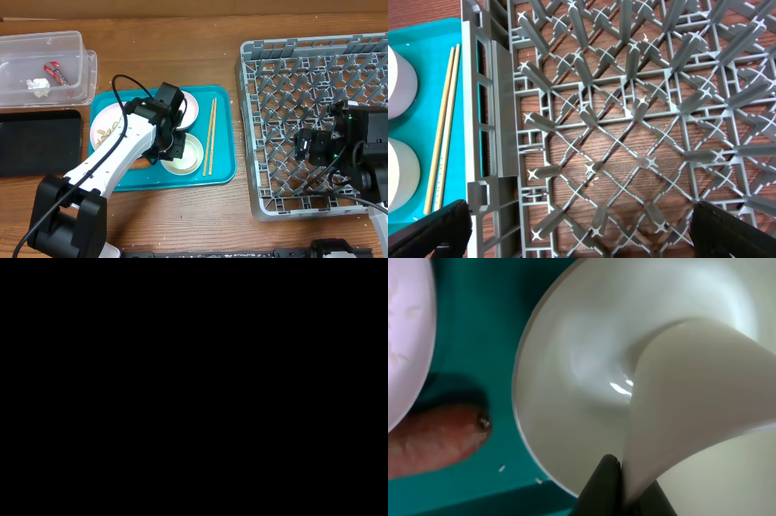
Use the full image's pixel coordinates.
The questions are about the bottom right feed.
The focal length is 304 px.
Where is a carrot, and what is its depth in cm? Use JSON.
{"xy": [409, 442], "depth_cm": 13.2}
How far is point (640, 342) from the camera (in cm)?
13.8
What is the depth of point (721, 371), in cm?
9.0
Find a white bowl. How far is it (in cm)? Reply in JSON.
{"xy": [595, 316], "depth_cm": 12.4}
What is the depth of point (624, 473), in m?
0.078
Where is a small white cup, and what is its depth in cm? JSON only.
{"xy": [745, 427], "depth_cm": 6.3}
